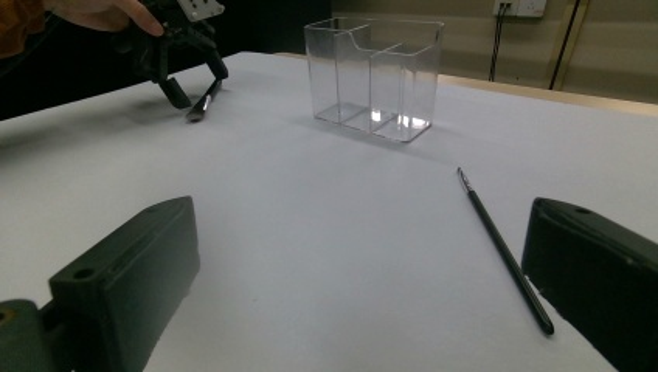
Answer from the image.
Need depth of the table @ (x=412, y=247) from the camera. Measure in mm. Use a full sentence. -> The depth of the table @ (x=412, y=247) is 218 mm.
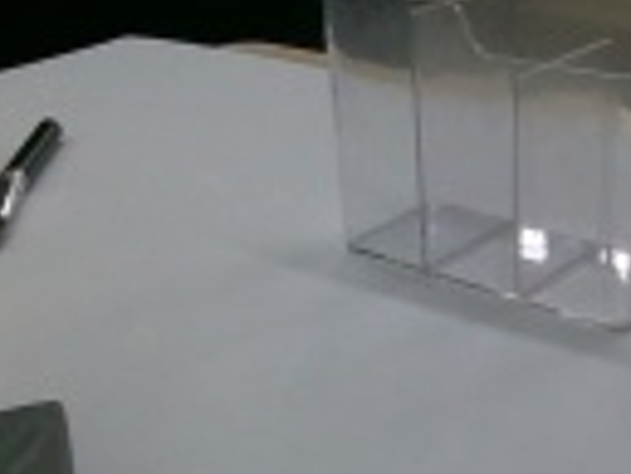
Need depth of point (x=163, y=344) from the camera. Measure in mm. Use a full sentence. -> The depth of point (x=163, y=344) is 363 mm.
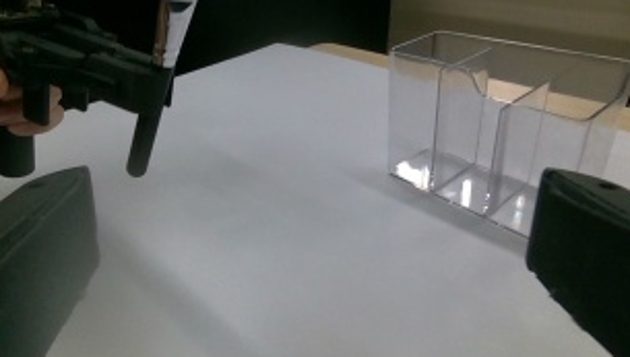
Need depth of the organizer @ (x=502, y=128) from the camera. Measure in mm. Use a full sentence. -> The depth of the organizer @ (x=502, y=128) is 269 mm.
